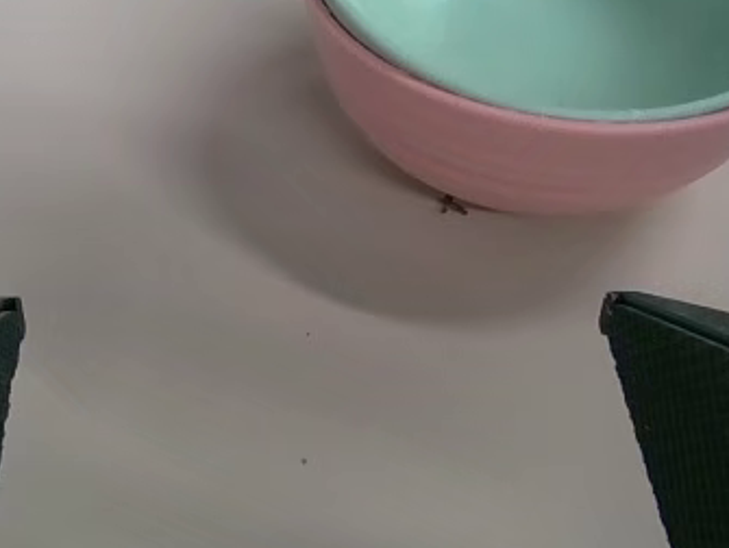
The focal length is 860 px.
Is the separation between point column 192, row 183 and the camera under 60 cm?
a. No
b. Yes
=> b.
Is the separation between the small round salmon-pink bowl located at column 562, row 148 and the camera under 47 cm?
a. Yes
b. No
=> a.
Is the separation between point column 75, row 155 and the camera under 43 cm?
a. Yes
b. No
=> a.
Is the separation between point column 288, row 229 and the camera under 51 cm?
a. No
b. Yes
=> b.
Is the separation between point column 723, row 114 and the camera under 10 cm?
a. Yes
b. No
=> b.
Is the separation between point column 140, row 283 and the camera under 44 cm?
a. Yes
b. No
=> a.
